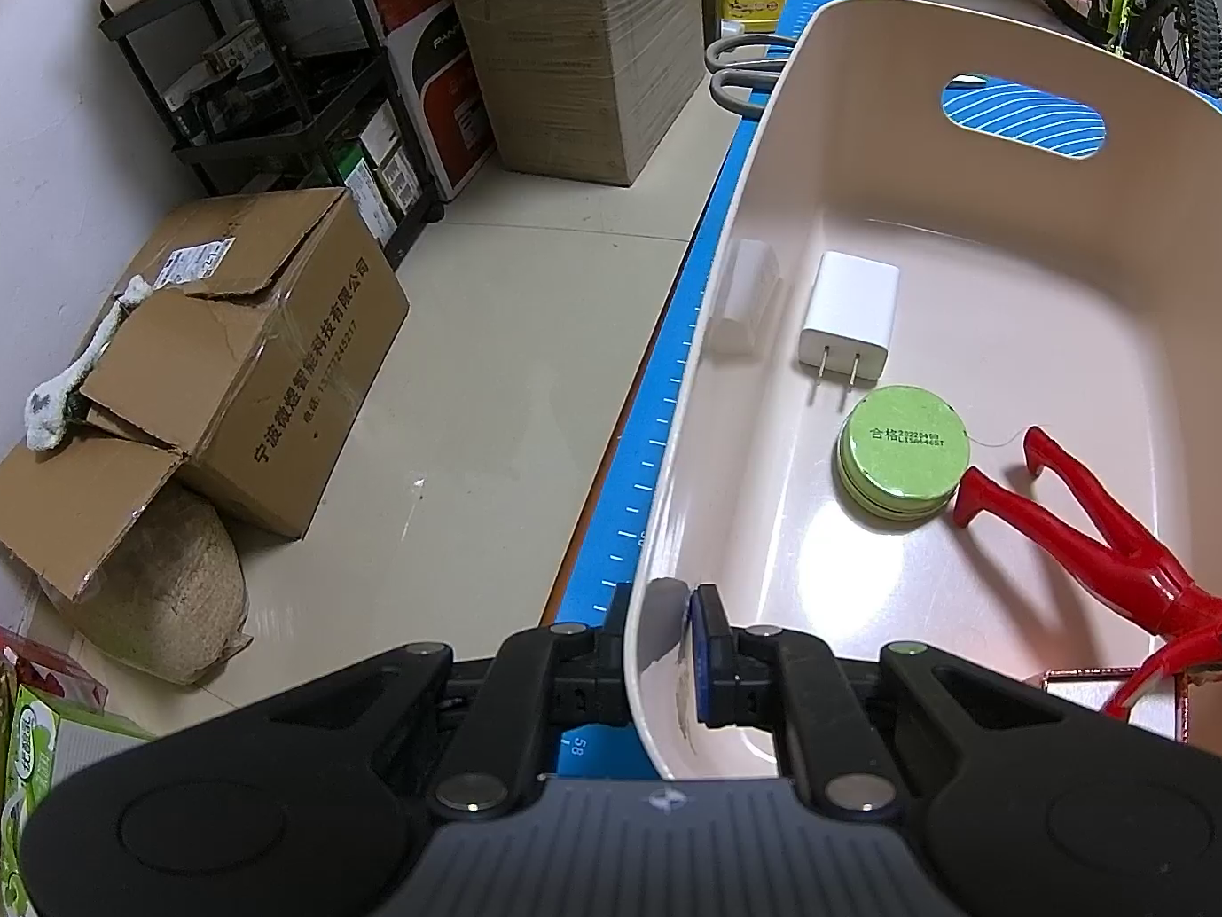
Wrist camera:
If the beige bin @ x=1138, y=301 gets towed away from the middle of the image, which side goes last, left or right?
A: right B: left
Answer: B
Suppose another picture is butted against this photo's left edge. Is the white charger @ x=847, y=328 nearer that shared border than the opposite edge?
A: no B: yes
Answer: A
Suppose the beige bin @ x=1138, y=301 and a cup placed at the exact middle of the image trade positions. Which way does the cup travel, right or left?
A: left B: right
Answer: B
